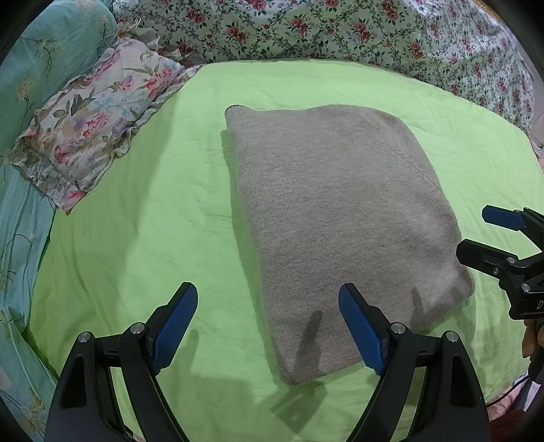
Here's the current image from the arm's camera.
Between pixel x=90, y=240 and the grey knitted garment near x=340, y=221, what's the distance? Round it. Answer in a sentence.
Between pixel x=90, y=240 and the grey knitted garment near x=340, y=221, the distance is 35 cm.
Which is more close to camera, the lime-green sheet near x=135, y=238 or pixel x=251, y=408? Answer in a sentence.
Between the lime-green sheet near x=135, y=238 and pixel x=251, y=408, the lens is nearest to pixel x=251, y=408.
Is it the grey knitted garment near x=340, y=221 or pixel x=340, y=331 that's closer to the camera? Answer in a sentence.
From the camera's viewpoint, the closer of the grey knitted garment near x=340, y=221 and pixel x=340, y=331 is pixel x=340, y=331.
